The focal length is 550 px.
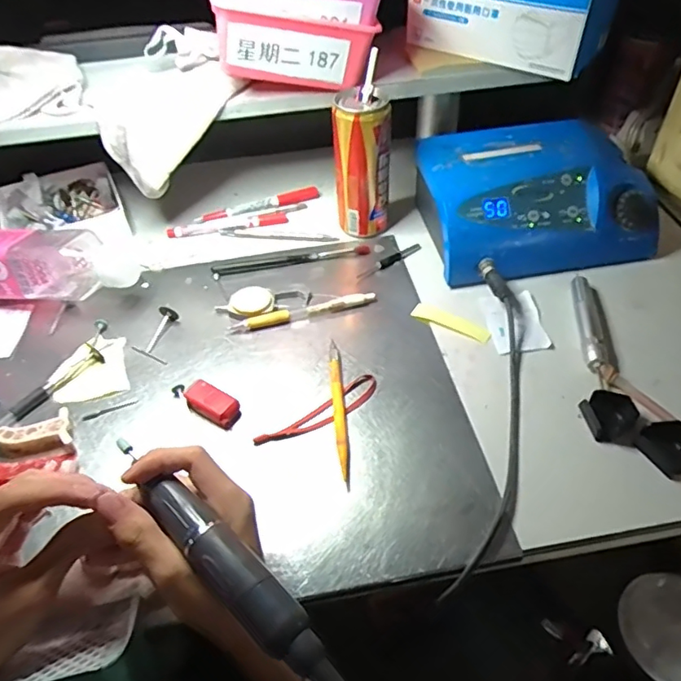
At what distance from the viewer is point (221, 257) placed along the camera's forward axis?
583 millimetres

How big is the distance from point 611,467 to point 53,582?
1.235ft

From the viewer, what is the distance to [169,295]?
0.544 meters

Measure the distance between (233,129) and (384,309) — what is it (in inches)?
9.67

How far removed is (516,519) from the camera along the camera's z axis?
0.383m

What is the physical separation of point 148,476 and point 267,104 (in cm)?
37.2

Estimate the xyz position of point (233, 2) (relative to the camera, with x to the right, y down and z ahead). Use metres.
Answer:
(-0.088, -0.279, 0.457)

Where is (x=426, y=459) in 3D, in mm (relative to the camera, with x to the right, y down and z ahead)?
(65, 90, 419)

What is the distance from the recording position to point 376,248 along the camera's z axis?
582 mm

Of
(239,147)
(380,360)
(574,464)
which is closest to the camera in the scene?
(574,464)

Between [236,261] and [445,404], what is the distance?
10.45 inches

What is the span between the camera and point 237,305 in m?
0.521

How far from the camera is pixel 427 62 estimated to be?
22.47 inches

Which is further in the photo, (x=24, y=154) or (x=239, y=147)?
(x=239, y=147)

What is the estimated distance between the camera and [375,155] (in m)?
0.530

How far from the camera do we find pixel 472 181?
529 mm

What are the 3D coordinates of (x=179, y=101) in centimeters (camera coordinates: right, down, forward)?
(-15.9, -23.7, 54.9)

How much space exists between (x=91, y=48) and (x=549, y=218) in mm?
470

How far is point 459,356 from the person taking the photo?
19.22 inches

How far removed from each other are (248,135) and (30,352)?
0.314 meters

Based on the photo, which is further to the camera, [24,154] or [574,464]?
[24,154]

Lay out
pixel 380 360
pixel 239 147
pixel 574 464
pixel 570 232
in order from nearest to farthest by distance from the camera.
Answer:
pixel 574 464 → pixel 380 360 → pixel 570 232 → pixel 239 147

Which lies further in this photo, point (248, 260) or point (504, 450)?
point (248, 260)
